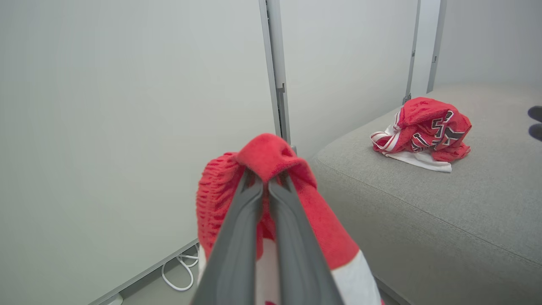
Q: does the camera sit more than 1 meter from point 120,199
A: no
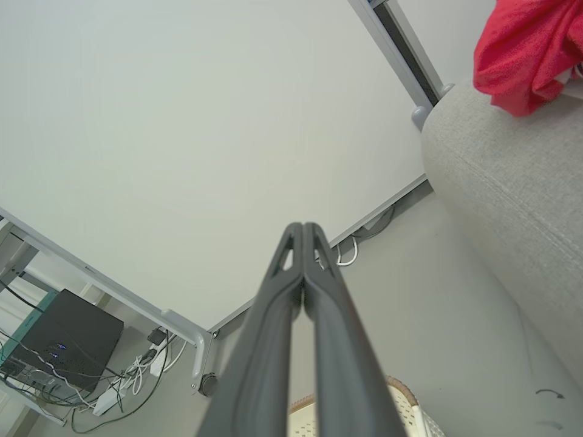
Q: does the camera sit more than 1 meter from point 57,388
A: yes
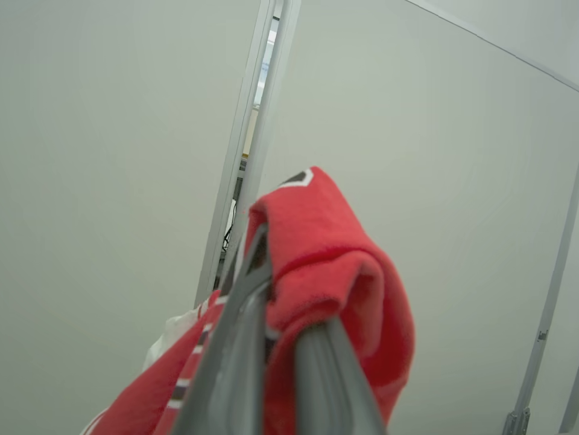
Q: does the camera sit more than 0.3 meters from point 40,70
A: yes
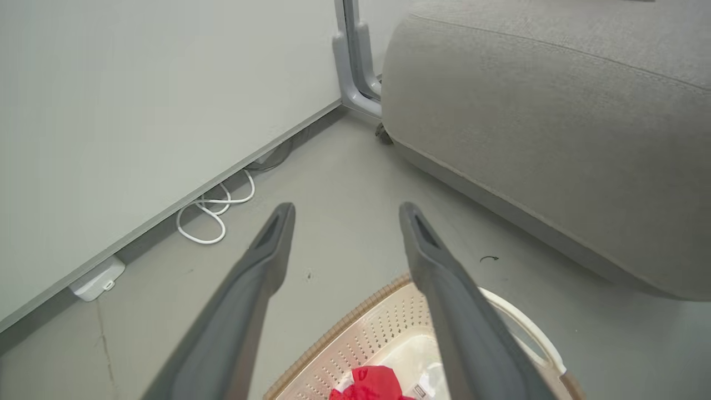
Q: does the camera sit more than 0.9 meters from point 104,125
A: no
